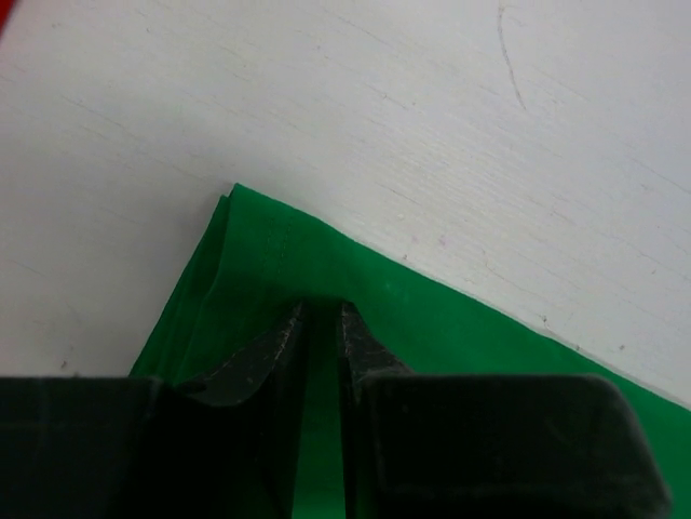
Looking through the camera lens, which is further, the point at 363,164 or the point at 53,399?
the point at 363,164

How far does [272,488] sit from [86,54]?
0.489 ft

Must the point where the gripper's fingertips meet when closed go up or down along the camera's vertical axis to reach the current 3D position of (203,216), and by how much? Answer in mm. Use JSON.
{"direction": "up", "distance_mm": 33}

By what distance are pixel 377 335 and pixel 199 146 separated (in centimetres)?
9.3

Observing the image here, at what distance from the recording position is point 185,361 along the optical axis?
0.14m

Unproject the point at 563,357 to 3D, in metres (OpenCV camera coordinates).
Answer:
(0.090, 0.037, 0.168)

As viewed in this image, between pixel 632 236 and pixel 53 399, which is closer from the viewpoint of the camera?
pixel 53 399

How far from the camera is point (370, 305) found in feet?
0.51

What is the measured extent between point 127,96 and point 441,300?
0.13m

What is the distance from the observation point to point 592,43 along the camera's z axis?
0.555 feet

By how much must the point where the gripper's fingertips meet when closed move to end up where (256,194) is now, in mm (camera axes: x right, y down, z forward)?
(-23, -41, 1)

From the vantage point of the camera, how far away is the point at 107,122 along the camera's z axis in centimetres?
14.4

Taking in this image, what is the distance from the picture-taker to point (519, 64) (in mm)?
165

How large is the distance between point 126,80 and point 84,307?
0.08 meters

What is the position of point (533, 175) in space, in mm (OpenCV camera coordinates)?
(78, -35, 166)

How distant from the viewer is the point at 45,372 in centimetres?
14.2

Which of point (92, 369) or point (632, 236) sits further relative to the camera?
point (632, 236)

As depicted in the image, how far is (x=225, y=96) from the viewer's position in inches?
5.87

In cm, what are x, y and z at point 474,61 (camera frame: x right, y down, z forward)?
(5.3, -7.8, 16.2)

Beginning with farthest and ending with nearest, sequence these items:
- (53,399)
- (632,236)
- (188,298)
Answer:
(632,236) → (188,298) → (53,399)

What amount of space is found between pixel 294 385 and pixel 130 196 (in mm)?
89

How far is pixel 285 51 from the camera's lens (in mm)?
152

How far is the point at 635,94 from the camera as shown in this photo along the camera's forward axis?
17.2cm

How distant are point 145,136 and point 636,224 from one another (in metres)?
0.19

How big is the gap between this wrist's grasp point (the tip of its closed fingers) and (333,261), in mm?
18

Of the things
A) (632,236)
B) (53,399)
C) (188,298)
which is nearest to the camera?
(53,399)

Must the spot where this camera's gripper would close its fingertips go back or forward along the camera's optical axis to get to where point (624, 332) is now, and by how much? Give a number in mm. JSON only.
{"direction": "forward", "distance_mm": 24}
